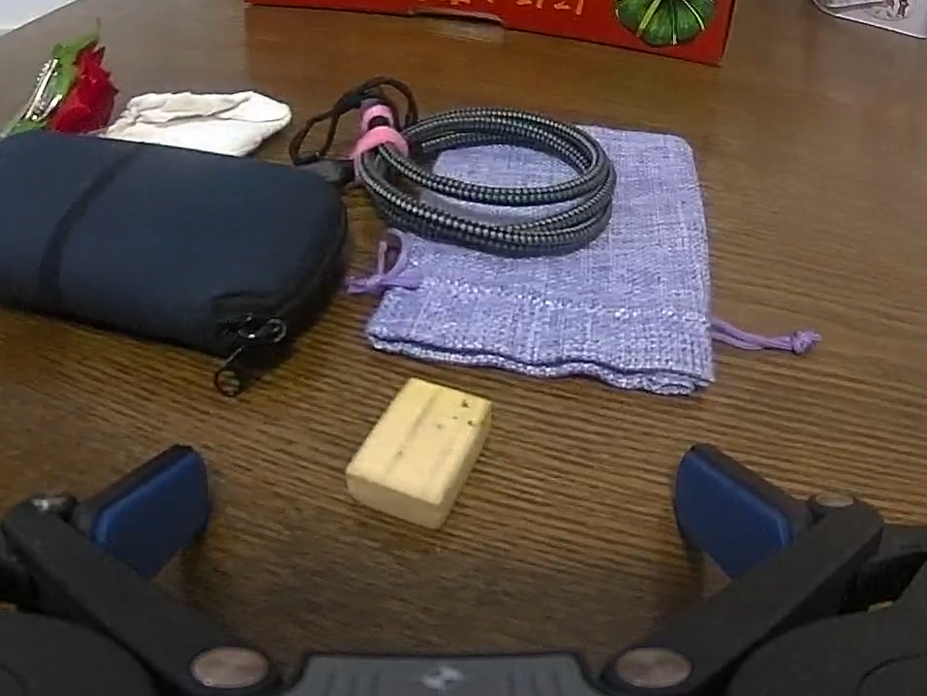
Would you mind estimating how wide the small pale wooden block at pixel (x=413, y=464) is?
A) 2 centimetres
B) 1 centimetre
A)
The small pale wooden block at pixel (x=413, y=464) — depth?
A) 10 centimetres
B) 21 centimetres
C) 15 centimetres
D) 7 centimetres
C)
